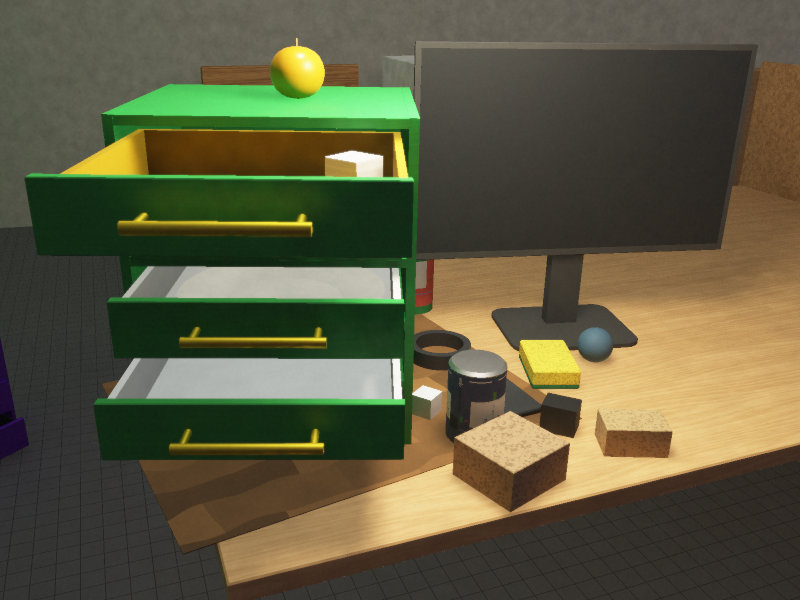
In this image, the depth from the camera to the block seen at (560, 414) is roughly 991 millimeters.
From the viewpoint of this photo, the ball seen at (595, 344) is 1175 millimeters away.
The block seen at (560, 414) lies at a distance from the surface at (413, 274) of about 284 millimeters.
